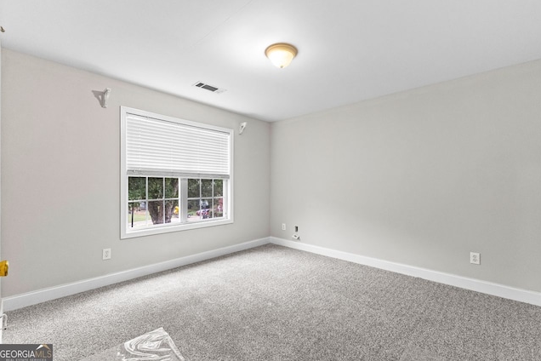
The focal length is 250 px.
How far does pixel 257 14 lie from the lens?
1.87 m

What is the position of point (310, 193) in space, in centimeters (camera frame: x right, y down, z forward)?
(72, 23, 442)

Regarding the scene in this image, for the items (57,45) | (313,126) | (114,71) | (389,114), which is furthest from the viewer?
(313,126)

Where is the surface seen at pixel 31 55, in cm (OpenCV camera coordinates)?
(-237, -123, 246)

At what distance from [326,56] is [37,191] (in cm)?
318

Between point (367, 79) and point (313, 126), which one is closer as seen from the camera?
point (367, 79)

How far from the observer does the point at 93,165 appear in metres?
2.85

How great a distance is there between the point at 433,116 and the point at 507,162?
3.00 feet

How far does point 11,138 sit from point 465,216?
15.9 feet

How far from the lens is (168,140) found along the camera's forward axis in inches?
140

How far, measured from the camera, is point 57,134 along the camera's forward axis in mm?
2605

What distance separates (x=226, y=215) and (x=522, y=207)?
3869mm

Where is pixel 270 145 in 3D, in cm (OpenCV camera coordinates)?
(1, -72, 503)

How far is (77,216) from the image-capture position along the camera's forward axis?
8.94ft

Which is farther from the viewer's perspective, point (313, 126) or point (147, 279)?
point (313, 126)

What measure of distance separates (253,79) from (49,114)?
219cm

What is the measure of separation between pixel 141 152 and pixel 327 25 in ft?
8.72

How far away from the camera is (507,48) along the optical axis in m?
2.29

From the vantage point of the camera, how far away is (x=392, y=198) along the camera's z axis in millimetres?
3478

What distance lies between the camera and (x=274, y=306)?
7.91ft

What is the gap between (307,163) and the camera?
4.47 metres

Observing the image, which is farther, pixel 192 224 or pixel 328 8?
pixel 192 224

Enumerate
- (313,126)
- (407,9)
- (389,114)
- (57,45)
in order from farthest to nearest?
(313,126), (389,114), (57,45), (407,9)
